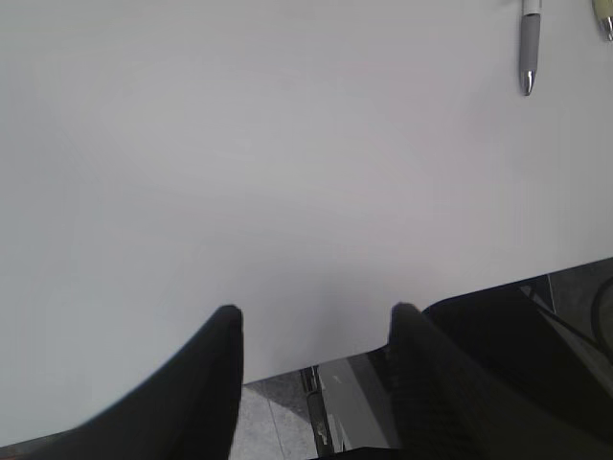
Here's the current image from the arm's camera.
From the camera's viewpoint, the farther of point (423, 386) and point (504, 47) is point (504, 47).
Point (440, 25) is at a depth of 13.3 inches.
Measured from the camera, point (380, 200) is 13.5 inches away.
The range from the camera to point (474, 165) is 13.7 inches.
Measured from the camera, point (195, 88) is 12.9 inches away.
